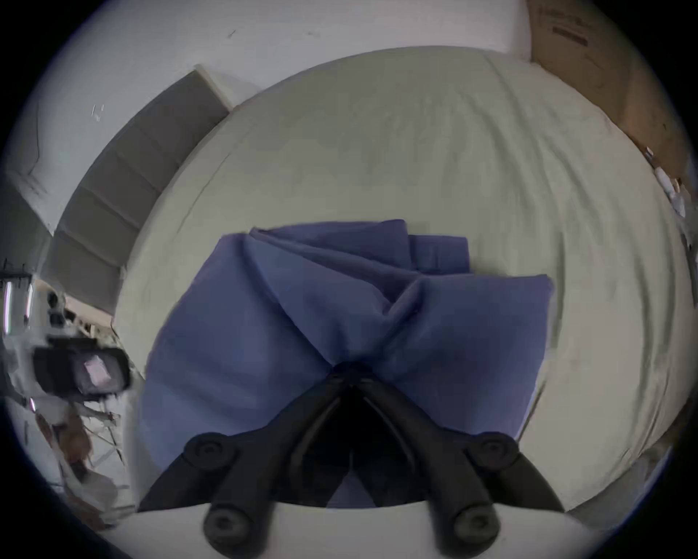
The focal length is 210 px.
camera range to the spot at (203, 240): 17.6 cm.
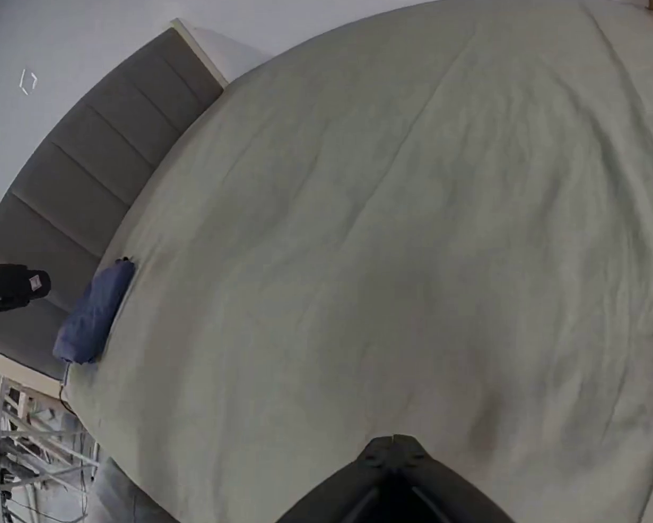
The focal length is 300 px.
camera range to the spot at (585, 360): 10.5 cm.
